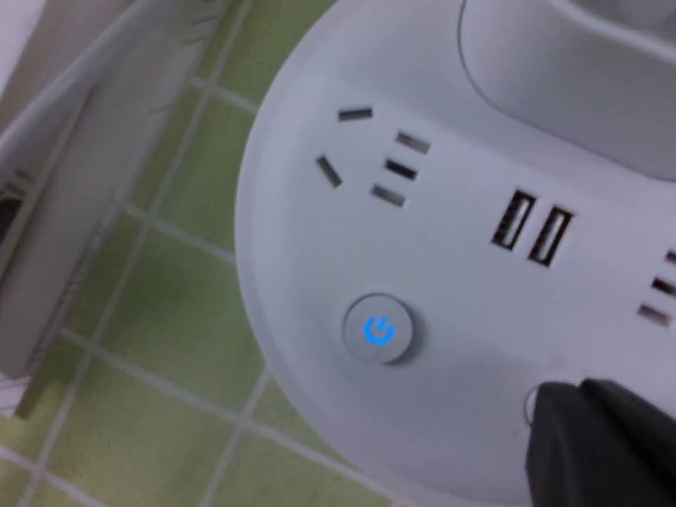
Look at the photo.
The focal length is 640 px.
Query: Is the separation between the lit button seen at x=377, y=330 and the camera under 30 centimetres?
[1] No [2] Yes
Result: [2]
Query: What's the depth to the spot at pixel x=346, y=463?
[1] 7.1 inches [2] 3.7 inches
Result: [1]
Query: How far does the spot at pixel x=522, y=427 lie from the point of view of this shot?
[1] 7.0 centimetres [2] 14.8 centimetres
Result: [2]
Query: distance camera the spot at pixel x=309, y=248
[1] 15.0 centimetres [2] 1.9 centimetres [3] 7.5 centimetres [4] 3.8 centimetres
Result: [1]
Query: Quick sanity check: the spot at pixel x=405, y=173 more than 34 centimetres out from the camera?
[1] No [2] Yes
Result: [1]
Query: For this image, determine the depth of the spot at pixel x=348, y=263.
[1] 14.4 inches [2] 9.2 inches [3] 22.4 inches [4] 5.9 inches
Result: [4]
